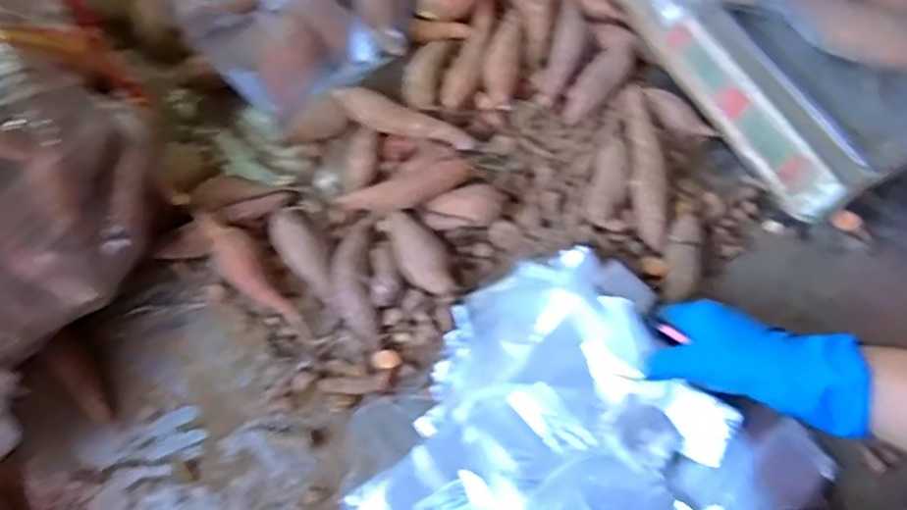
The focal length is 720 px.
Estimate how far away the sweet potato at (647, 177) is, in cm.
63.5
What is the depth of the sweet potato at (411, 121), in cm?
65.6
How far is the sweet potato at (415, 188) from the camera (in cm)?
62.6
